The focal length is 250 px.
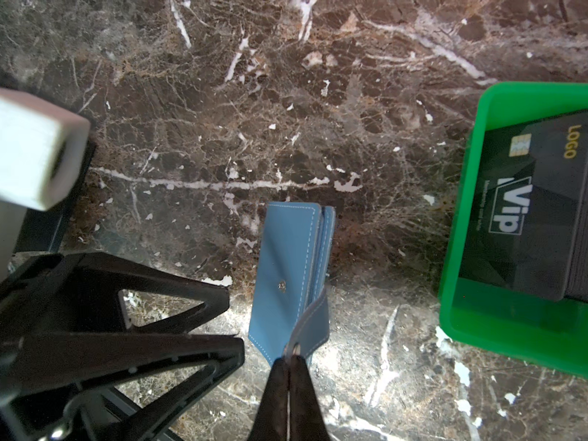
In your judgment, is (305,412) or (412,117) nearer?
(305,412)

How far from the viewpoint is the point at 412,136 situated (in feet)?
0.604

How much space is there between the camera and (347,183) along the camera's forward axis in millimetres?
194

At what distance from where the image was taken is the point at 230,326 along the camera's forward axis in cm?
21.0

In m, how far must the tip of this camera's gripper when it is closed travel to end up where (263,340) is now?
0.082

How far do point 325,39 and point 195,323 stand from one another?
223mm

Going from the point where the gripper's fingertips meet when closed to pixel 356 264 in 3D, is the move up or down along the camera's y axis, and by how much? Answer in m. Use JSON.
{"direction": "up", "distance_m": 0.022}

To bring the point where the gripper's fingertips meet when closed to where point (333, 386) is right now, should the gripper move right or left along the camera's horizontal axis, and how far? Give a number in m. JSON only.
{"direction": "right", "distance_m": 0.034}

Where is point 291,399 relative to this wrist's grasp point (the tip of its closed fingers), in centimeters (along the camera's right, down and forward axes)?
(0.3, -0.5, -2.2)

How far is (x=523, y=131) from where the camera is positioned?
14.4cm

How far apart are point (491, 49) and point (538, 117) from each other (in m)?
0.063

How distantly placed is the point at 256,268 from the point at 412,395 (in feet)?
0.471

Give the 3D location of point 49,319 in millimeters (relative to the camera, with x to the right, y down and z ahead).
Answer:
(-100, 38, 96)

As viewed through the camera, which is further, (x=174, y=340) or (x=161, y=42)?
(x=161, y=42)

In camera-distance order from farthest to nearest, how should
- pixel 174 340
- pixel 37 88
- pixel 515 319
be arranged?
pixel 37 88
pixel 515 319
pixel 174 340

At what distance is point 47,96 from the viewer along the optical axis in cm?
28.8

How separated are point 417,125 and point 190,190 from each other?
19.5 cm

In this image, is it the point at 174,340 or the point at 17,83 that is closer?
the point at 174,340

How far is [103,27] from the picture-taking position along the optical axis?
270mm

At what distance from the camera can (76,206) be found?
0.873ft

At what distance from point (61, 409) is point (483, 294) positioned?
221 mm

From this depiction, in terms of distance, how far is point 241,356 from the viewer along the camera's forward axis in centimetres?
11.8

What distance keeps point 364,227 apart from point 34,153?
17.6 cm

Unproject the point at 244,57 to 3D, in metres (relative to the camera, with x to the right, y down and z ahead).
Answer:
(-0.044, -0.135, 0.223)

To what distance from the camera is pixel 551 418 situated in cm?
15.3

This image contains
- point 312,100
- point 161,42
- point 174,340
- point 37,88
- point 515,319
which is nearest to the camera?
point 174,340

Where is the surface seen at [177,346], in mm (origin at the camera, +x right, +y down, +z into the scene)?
(-48, 49, 99)
